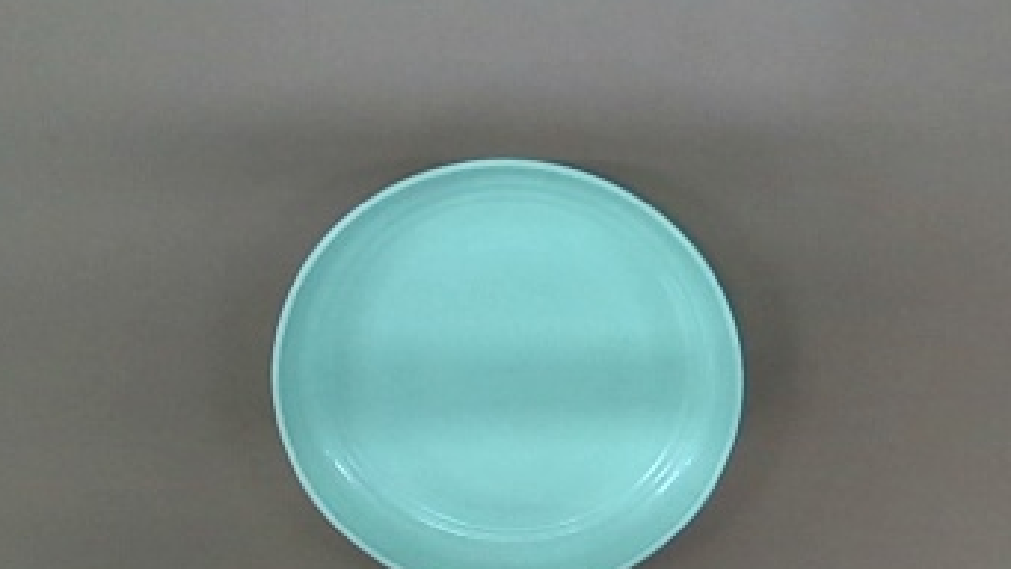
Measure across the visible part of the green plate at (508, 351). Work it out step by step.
Physical size ≈ 20.0 cm
Opposite edges: (274, 379), (742, 379)
Apparent size = 742 - 274 = 468 px
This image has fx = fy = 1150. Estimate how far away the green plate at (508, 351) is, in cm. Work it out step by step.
Distance from the camera = focal length * physical size / apparent size = 1150 * 20.0 / 468 = 49.1 cm
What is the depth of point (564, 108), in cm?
48.0
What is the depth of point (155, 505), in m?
0.53
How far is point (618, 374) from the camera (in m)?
0.51
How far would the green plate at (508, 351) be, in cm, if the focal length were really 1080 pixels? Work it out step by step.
Distance from the camera = focal length * physical size / apparent size = 1080 * 20.0 / 468 = 46.2 cm
